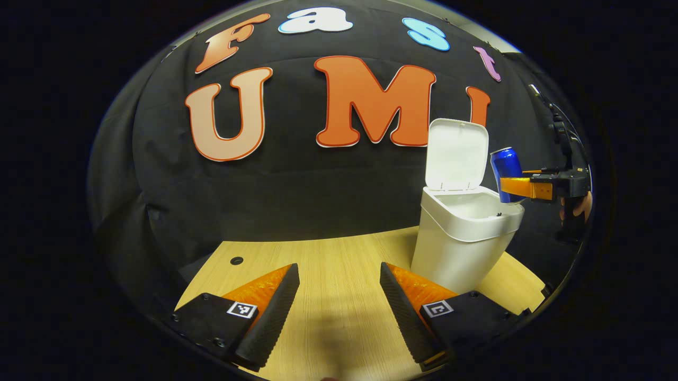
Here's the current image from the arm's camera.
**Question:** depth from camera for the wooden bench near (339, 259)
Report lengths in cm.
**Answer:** approximately 47.1 cm

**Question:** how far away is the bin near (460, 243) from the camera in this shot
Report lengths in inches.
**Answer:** approximately 8.2 in

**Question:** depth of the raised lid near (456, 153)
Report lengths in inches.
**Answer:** approximately 13.3 in

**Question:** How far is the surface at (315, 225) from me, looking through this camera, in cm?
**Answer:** approximately 53.5 cm

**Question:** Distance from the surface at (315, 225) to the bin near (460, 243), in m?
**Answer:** approximately 0.423 m

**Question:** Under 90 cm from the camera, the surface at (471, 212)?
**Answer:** yes

